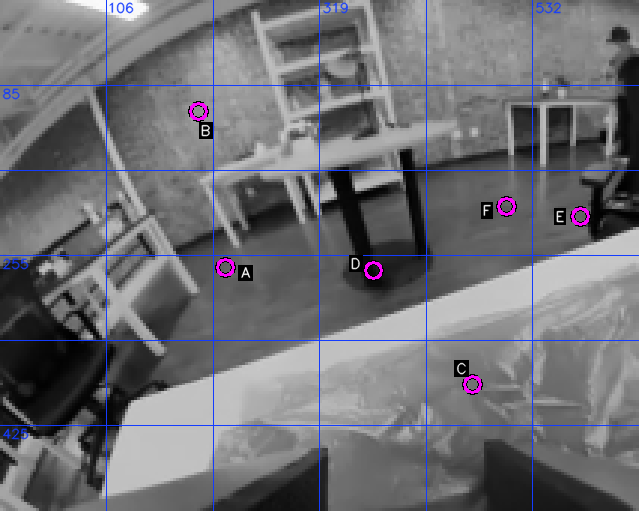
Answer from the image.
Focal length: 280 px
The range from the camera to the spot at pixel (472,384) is 0.11m.
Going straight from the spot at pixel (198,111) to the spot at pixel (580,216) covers 3.86m.
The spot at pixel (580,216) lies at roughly 1.47m from the camera.
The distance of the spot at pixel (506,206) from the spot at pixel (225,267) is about 2.49m.
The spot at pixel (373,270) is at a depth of 1.53m.
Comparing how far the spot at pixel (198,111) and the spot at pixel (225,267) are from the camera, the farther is the spot at pixel (198,111).
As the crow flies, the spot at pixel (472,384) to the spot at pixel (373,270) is 1.43m.
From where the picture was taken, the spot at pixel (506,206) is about 1.91m away.
